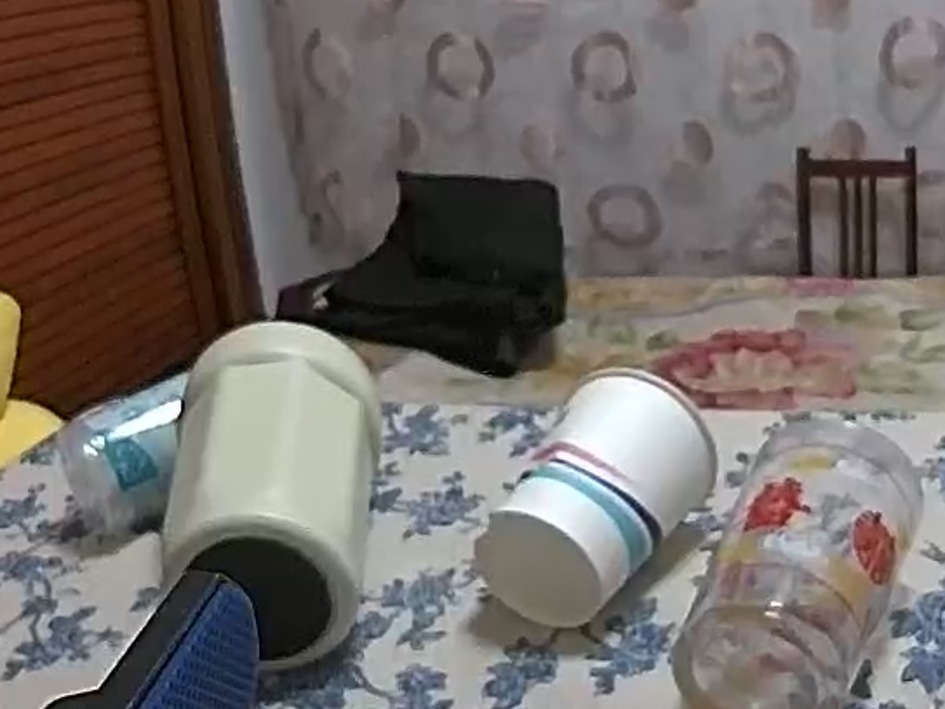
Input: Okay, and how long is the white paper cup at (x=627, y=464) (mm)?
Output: 103 millimetres
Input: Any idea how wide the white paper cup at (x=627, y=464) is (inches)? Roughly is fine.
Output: 2 inches
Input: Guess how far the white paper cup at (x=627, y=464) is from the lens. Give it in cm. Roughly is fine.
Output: 38 centimetres
